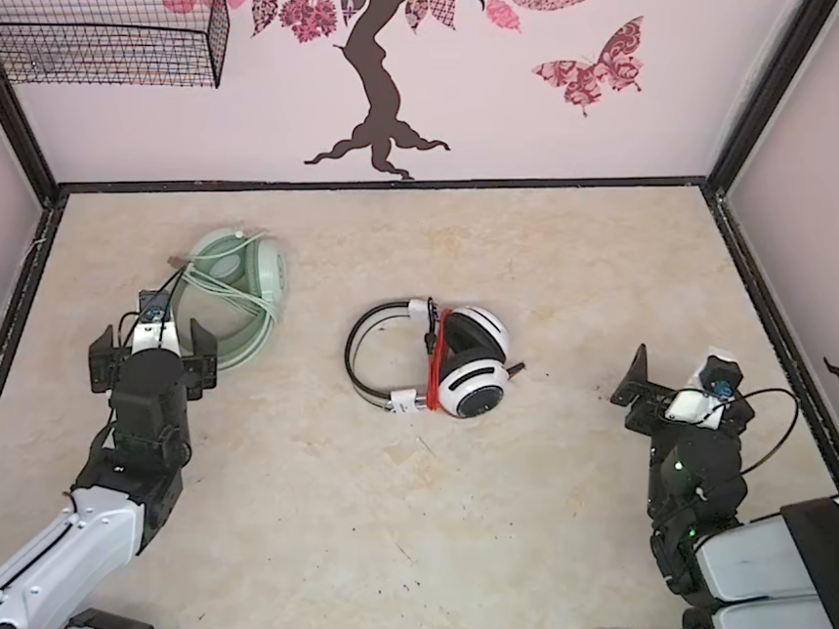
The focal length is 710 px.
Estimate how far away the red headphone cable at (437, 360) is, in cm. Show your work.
Physical size: about 12.9 cm
Edge pixels: (432, 408), (442, 311)
Size in the image = sqrt((442 - 432)^2 + (408 - 311)^2) = 98 px
Distance = focal length * physical size / size in the image = 710 * 12.9 / 98 = 93.5 cm
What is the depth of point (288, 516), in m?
0.880
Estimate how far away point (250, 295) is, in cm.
100.4
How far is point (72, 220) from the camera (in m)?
1.205
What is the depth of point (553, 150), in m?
1.234
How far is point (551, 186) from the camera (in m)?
1.259
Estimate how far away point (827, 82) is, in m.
1.062
